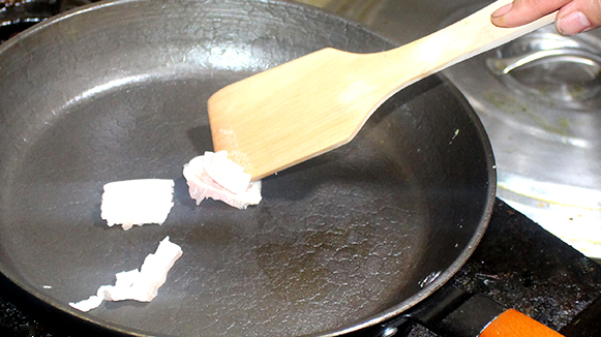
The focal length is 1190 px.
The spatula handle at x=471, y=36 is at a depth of 26.1in.
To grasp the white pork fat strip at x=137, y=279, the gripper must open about 0.7in.
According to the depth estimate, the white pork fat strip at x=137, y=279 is 24.1in from the camera.
